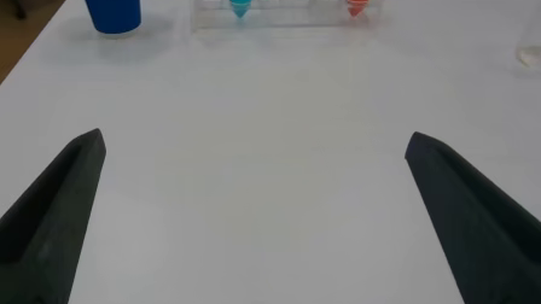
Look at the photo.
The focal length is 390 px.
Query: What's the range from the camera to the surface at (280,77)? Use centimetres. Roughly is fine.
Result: Roughly 42 centimetres
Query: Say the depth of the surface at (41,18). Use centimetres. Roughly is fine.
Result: Roughly 212 centimetres
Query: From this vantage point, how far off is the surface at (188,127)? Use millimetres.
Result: Roughly 349 millimetres
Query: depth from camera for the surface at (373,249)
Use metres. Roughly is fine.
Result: Roughly 0.27 metres
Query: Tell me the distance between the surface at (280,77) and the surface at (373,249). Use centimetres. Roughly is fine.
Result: Roughly 22 centimetres
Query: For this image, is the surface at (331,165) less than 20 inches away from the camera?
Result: Yes
